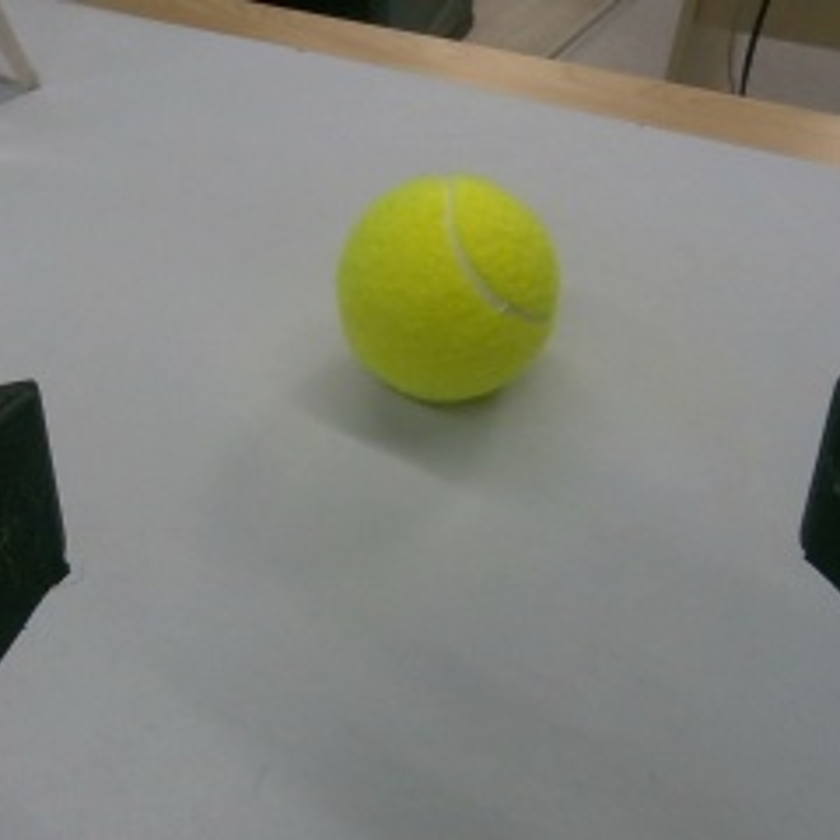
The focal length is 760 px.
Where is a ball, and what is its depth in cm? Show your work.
Location: (446, 292)
Edge pixels: (448, 176), (448, 400)
Size in the image = 400 − 176 = 224 px
Physical size ≈ 6.2 cm
Depth = focal length × physical size ÷ size in the image = 760 × 6.2 ÷ 224 = 21.0 cm
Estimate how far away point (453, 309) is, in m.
0.20
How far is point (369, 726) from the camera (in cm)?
16.7
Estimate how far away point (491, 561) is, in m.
0.20
